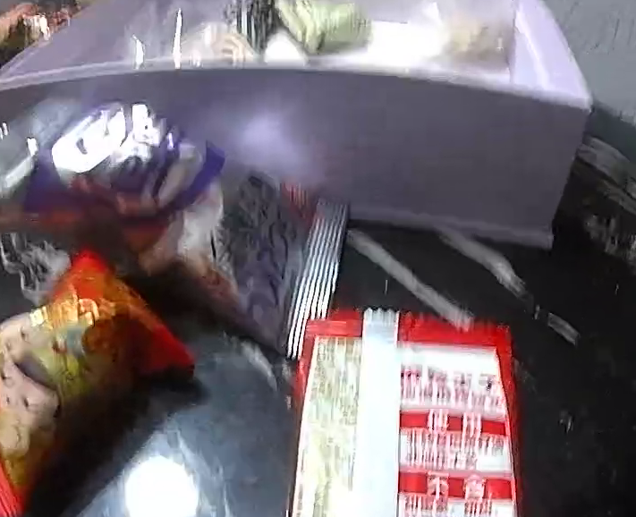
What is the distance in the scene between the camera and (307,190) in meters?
0.195

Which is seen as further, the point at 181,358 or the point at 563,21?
the point at 563,21

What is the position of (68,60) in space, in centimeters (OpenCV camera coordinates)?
(-12.0, -10.3, 23.7)

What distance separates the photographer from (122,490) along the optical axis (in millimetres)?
124

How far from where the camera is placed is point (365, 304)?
0.168m

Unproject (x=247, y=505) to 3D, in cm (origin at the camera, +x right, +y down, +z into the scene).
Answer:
(-1.8, 5.8, 12.1)

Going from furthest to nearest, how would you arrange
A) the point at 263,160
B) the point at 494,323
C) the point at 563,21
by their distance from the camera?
1. the point at 563,21
2. the point at 263,160
3. the point at 494,323

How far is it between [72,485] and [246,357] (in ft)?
0.200

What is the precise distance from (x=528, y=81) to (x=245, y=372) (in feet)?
0.653

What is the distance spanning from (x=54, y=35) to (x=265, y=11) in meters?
0.139

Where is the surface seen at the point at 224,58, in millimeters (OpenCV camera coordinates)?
(-48, -104, 267)

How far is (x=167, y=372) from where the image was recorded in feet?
0.495

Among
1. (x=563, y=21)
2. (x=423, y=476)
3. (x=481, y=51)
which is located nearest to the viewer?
(x=423, y=476)

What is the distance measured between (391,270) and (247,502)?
0.089m

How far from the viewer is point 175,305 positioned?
0.552ft

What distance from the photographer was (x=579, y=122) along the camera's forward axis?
0.156 metres

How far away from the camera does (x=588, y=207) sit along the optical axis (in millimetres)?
210

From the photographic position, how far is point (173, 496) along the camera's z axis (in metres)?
0.123

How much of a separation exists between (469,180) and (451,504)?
10.9cm

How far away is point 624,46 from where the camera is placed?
46.2 centimetres

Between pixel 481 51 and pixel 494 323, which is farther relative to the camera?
pixel 481 51

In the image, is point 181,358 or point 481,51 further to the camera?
point 481,51

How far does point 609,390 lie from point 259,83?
0.470 ft
